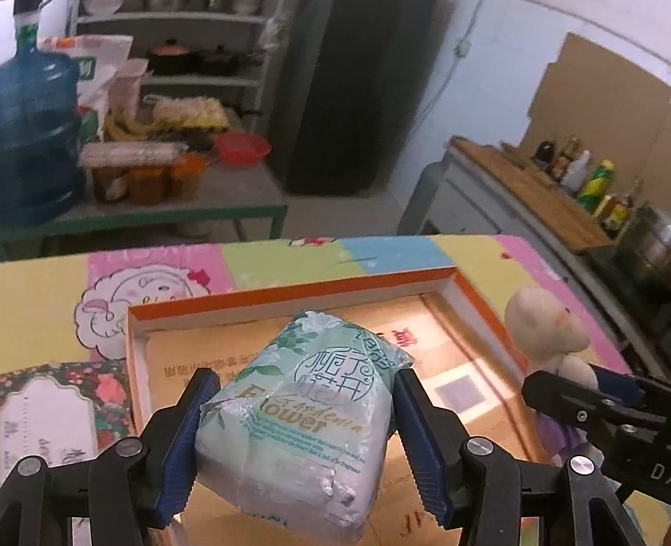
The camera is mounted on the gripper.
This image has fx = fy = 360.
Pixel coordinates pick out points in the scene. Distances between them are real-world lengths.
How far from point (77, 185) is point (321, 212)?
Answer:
139.9 cm
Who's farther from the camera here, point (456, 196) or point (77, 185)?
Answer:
Point (456, 196)
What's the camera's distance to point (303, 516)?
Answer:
7.2 cm
